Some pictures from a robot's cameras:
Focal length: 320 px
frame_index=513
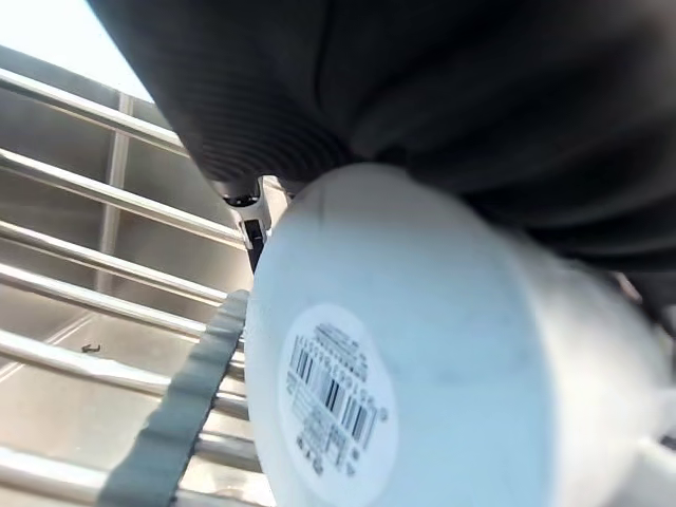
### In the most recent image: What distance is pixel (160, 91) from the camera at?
approximately 2.8in

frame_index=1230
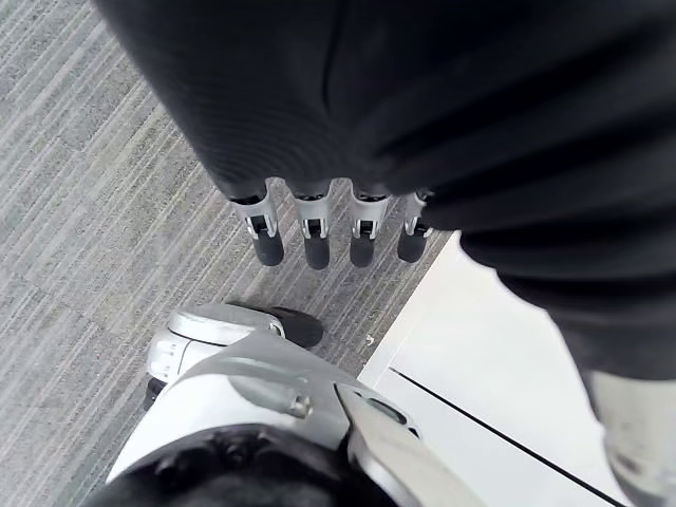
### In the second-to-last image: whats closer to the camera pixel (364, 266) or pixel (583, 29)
pixel (583, 29)

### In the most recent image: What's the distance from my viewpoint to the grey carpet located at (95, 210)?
approximately 21.8in

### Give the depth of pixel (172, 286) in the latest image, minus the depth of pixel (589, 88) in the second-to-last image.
21.0in

